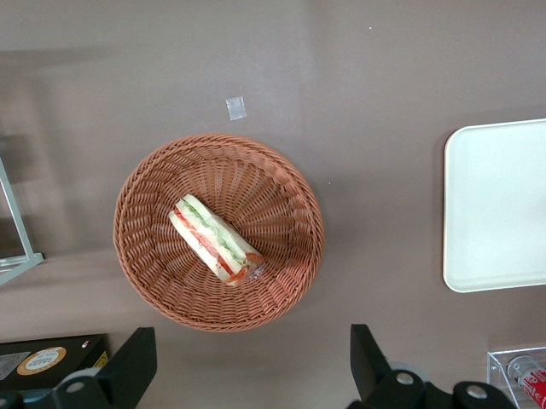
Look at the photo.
the small tape scrap at (x=237, y=106) z-depth	0.481 m
the sandwich at (x=215, y=239) z distance from camera	0.429 m
estimated 3D distance, the small tape scrap at (x=237, y=106) to the sandwich at (x=215, y=239)	0.198 m
distance from camera to the round reddish-brown basket at (x=281, y=290)	0.505 m
range to the cream tray at (x=503, y=213)	0.514 m
point (x=147, y=168) distance from viewpoint	0.441 m
depth reading for point (x=105, y=215)	0.519 m
